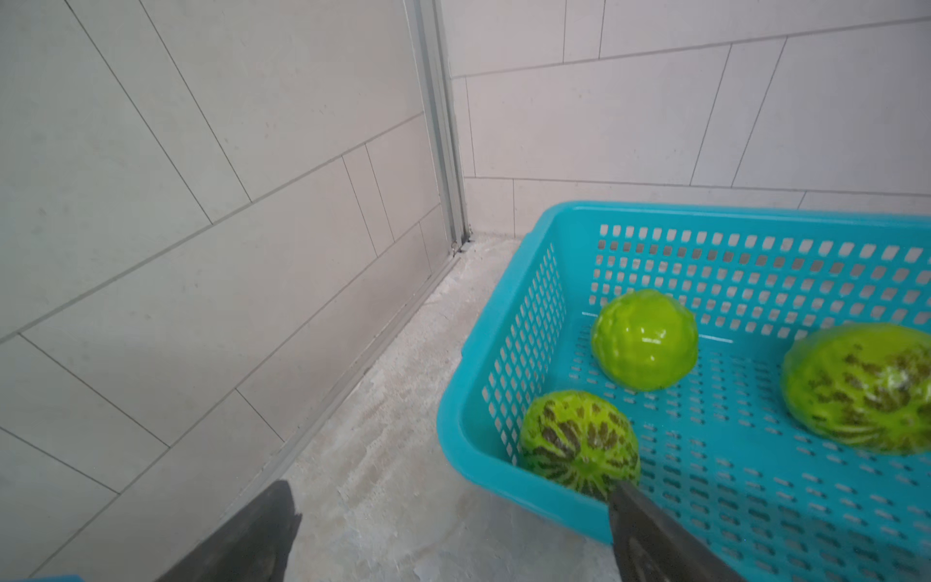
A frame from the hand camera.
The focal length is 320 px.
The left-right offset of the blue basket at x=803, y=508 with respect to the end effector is 21 cm to the right.
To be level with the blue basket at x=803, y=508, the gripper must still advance 6 cm.
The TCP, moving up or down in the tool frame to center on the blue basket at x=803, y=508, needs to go 10 cm down.
